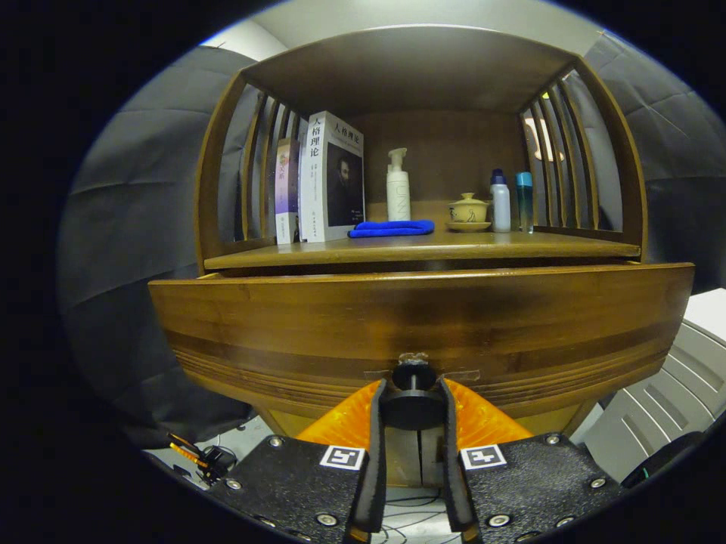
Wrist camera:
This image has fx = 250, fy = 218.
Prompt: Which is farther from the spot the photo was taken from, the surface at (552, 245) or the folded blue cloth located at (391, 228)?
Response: folded blue cloth located at (391, 228)

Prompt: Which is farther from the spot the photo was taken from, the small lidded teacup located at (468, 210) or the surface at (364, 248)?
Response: small lidded teacup located at (468, 210)

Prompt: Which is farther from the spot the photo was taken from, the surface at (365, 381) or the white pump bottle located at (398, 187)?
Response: white pump bottle located at (398, 187)

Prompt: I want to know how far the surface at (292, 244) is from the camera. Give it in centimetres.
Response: 40.9

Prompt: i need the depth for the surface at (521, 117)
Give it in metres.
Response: 0.390

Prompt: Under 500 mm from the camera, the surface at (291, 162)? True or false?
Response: True.

